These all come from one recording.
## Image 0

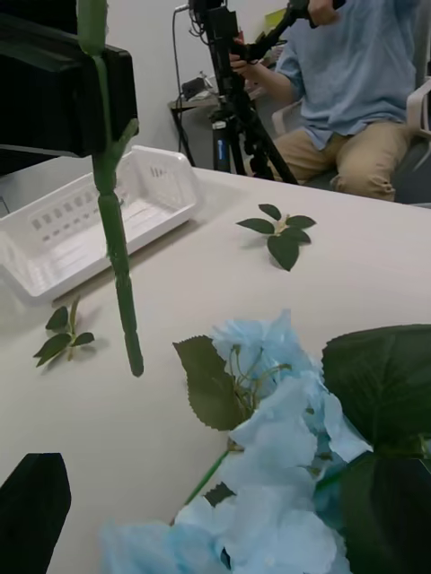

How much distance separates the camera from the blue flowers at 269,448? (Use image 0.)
0.206 m
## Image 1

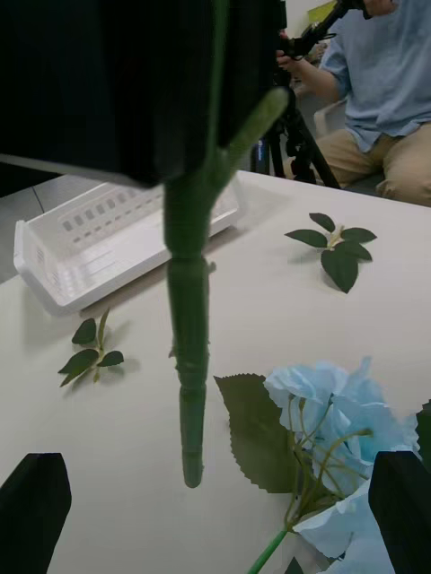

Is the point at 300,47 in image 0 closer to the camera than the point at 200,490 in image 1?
No
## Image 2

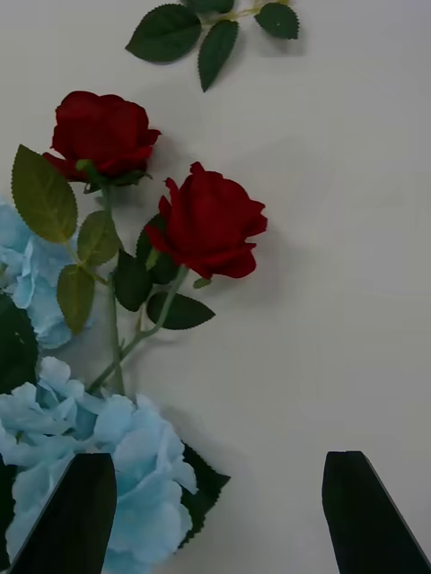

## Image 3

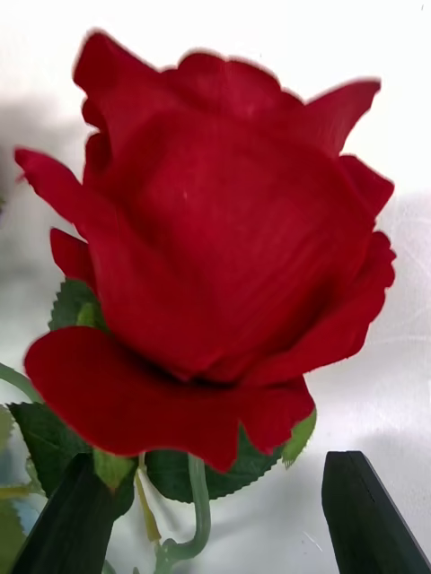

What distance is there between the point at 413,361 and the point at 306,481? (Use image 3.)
0.055 m
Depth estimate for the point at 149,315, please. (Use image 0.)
0.496 m
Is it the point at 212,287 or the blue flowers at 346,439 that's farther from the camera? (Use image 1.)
The point at 212,287
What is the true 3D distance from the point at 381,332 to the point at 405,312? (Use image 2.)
0.021 m
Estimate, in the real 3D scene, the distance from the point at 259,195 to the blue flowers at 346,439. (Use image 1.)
0.569 m
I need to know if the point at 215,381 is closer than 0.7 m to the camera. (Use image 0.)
Yes
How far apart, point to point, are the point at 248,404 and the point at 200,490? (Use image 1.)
0.078 m
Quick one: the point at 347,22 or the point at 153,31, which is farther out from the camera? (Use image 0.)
The point at 153,31
